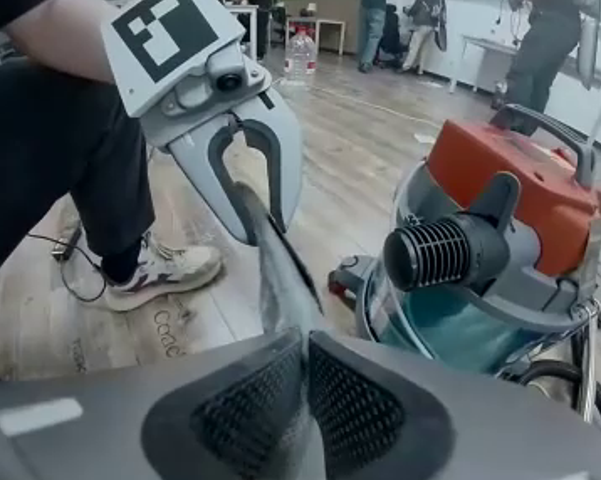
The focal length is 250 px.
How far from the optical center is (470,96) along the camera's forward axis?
2753mm

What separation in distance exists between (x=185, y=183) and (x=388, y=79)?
3061 mm

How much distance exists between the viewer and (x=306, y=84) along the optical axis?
212.6cm

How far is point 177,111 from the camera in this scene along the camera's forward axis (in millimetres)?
167

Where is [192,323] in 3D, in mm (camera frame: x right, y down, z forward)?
(-233, 183, 524)

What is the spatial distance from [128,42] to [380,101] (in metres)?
2.197

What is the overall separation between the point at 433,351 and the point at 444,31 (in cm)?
470.7

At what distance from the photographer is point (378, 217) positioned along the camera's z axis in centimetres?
81.3

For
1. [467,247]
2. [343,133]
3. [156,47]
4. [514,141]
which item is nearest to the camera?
[156,47]

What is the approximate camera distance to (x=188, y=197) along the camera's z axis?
2.714 feet

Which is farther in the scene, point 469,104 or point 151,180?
point 469,104

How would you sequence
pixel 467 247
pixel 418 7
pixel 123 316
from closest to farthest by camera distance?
pixel 467 247
pixel 123 316
pixel 418 7

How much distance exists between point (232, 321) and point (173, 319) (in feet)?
0.432

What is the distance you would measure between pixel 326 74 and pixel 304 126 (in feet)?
6.083

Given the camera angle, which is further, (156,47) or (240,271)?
(240,271)

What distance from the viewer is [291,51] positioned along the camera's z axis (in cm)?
185.5

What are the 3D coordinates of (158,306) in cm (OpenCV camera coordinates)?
(-32.4, 15.7, 54.2)

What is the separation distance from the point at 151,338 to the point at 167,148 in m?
0.466

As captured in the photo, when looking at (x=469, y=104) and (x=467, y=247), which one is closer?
(x=467, y=247)

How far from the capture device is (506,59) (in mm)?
2460

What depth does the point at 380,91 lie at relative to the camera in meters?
2.187

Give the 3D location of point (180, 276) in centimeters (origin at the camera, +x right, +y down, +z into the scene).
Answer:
(-26.3, 8.3, 53.4)

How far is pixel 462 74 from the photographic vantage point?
313.0 centimetres
